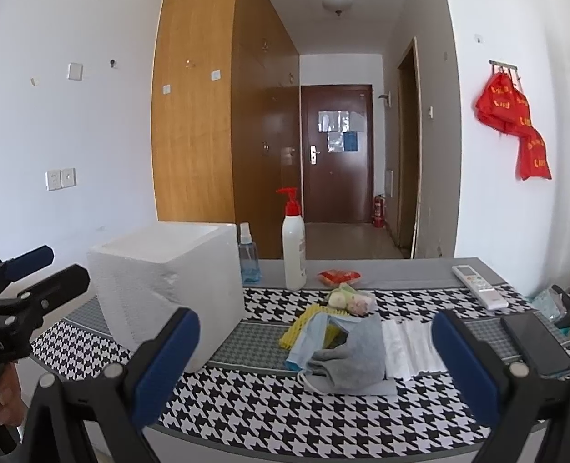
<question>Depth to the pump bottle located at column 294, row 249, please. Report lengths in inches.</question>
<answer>21 inches</answer>
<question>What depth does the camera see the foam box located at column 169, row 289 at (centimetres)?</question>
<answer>29 centimetres</answer>
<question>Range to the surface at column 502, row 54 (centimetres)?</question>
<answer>96 centimetres</answer>
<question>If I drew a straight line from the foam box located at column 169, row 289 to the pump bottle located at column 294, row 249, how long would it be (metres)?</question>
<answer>0.28 metres</answer>
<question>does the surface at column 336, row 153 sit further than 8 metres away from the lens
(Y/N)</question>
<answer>N</answer>
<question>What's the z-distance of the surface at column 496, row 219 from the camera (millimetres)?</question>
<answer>1226 millimetres</answer>
